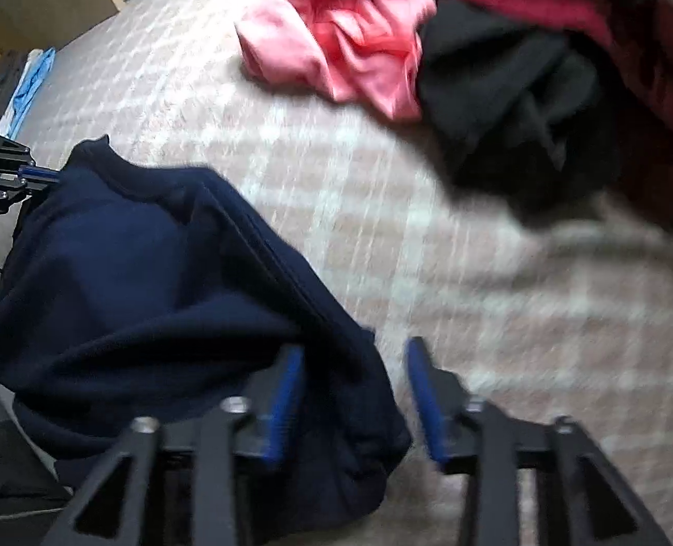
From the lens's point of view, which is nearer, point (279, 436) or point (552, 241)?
point (279, 436)

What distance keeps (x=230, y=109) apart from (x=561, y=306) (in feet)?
0.742

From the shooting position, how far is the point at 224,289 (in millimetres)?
144

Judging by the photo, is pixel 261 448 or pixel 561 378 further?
pixel 561 378

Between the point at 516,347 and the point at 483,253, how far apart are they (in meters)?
0.046

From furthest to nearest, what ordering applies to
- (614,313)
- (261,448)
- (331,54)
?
1. (331,54)
2. (614,313)
3. (261,448)

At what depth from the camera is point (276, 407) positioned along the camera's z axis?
0.078 m

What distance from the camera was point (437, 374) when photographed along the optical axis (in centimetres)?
9.1

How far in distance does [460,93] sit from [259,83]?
0.133 m

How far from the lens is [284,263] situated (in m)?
0.121

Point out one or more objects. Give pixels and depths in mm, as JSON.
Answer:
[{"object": "pink garment", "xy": [355, 35], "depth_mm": 143}]

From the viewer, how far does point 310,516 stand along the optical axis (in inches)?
4.88

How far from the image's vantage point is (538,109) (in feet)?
0.349

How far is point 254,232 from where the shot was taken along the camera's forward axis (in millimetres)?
124

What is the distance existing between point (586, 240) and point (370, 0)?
184 millimetres

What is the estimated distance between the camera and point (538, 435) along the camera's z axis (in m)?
0.064

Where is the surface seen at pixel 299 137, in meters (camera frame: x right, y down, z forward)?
(-0.021, -0.075, 0.166)

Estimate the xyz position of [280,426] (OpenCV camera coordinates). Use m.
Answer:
(-0.015, 0.039, 0.074)
